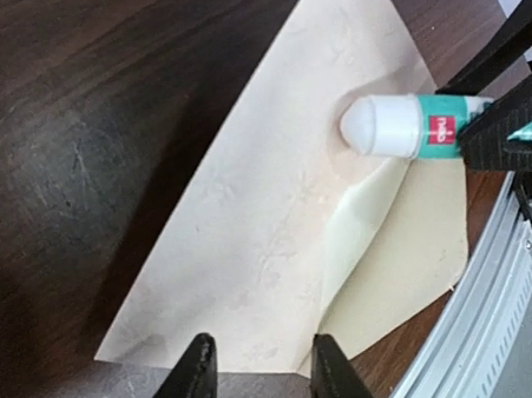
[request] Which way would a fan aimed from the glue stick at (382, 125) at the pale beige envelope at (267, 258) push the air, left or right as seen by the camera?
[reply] Left.
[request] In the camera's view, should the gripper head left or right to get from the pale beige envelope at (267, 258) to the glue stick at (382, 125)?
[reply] Right.
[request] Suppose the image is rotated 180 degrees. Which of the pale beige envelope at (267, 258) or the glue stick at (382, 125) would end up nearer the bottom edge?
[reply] The glue stick.
